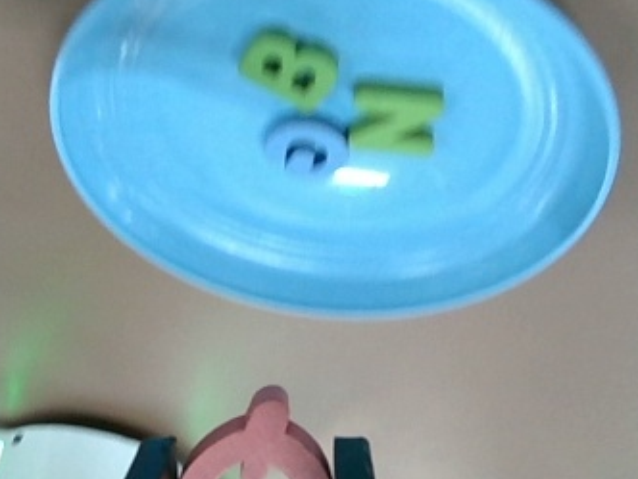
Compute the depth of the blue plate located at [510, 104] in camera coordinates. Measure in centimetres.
25.4
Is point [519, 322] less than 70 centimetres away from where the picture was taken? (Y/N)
Y.
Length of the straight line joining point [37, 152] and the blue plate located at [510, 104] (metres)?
0.193
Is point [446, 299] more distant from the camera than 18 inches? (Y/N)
N.
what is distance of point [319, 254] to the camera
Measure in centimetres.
33.2
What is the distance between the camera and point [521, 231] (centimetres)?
29.5
